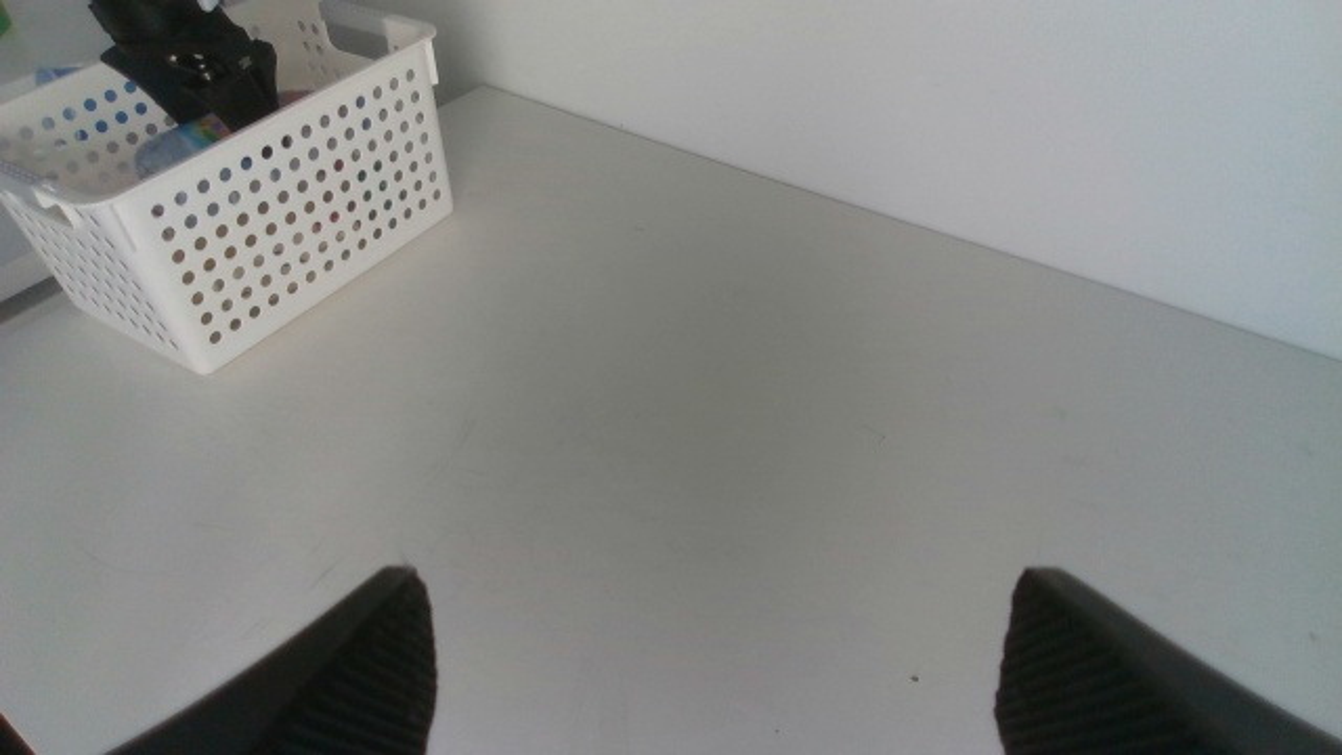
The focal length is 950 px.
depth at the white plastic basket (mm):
569
